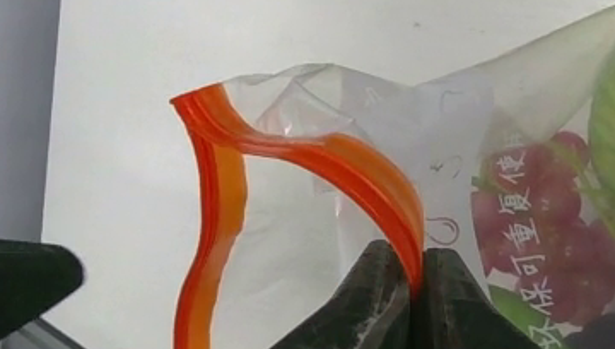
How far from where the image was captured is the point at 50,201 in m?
0.709

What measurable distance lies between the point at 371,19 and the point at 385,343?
0.351 meters

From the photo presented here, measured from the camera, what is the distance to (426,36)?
398 millimetres

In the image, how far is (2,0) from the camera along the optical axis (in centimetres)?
68.4

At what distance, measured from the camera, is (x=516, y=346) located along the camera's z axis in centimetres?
8.9

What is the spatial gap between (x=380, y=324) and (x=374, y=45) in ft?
1.114

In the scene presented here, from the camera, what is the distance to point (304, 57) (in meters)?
0.467

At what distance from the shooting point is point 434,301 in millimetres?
108

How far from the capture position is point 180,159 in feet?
1.848

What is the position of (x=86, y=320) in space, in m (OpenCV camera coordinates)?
(-0.184, 0.124, 0.666)

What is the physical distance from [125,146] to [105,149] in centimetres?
3.1

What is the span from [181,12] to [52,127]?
21.5cm

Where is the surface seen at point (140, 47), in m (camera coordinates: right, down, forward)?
(-0.126, -0.099, 0.600)

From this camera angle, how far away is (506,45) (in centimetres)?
36.1

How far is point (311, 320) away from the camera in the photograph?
102 millimetres

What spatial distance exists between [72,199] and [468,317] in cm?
62.3

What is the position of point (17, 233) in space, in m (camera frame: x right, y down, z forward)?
(-0.267, 0.055, 0.743)
